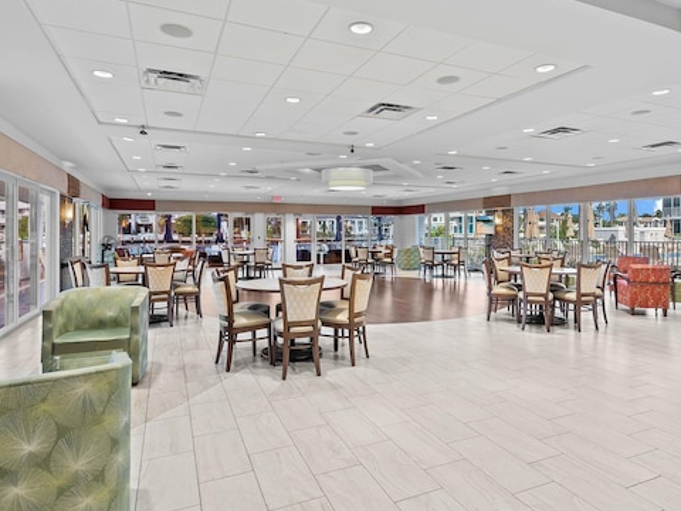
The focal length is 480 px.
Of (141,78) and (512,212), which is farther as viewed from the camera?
(512,212)

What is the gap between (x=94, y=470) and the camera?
2012 mm

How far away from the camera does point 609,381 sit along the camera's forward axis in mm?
4348

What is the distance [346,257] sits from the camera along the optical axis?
800 inches

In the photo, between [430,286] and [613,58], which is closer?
[613,58]

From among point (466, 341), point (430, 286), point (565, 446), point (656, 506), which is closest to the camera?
point (656, 506)

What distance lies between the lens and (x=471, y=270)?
16.6m

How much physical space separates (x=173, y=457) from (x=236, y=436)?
16.8 inches

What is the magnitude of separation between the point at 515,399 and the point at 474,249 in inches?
541

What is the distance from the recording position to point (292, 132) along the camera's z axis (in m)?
6.76

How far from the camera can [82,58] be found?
158 inches

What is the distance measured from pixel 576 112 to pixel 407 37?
117 inches

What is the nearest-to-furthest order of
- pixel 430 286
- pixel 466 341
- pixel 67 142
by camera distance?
pixel 466 341 < pixel 67 142 < pixel 430 286

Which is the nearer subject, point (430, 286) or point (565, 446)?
point (565, 446)

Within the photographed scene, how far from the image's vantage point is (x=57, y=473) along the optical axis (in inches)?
76.2

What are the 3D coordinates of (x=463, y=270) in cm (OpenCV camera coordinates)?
(436, 51, 1685)

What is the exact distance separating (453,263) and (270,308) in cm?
963

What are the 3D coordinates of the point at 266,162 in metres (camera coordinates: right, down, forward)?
(-1.46, -1.84, 9.44)

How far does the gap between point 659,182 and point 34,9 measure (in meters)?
11.0

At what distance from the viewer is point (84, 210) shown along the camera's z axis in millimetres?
12379

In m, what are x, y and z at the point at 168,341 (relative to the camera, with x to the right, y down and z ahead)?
(-2.13, 1.06, 6.08)

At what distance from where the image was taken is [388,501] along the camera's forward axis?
8.15ft

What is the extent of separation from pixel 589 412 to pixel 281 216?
1587cm
